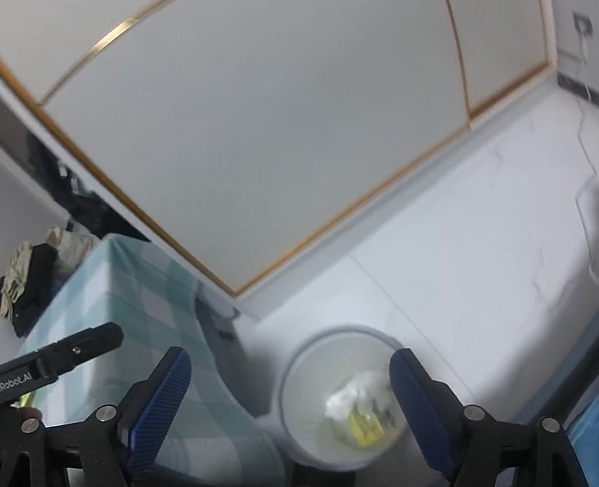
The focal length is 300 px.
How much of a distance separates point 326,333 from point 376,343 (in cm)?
7.3

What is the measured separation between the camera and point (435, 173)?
0.73 m

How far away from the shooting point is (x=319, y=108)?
1.588 feet

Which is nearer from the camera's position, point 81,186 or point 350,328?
point 350,328

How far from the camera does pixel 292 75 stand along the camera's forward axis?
427 mm

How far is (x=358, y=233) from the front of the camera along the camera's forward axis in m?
0.73

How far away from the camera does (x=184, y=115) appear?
38.8 centimetres

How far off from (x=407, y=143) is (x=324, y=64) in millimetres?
289

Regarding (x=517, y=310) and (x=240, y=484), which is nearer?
(x=240, y=484)

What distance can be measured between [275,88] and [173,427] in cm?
49.1

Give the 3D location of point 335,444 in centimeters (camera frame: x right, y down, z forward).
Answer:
(6.9, 36.2, 45.1)

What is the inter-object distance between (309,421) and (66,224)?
2.70 m

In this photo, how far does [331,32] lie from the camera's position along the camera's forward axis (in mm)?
402

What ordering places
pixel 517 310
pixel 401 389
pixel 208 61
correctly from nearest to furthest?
pixel 401 389, pixel 208 61, pixel 517 310

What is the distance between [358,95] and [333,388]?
55.4 cm

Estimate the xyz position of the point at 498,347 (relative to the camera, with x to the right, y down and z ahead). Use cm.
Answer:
(39.2, 19.3, 46.3)

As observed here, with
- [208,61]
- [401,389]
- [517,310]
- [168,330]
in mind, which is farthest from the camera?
[517,310]

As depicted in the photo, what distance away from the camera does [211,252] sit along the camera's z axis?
558 millimetres

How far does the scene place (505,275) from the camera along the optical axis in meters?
0.54

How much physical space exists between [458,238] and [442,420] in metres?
0.67

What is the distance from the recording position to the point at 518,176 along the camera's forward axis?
0.66m

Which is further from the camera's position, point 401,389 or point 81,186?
point 81,186

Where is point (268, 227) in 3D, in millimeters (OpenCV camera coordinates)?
(-60, -32, 591)
